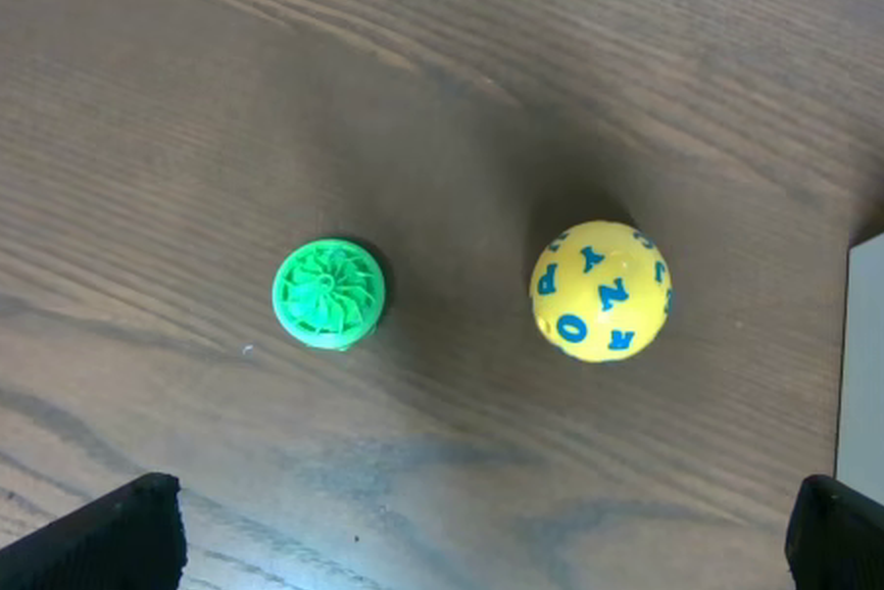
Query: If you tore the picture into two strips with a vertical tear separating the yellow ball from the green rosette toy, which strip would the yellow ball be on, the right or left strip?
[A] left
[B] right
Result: [B]
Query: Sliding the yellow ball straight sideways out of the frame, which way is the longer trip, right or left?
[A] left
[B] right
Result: [A]
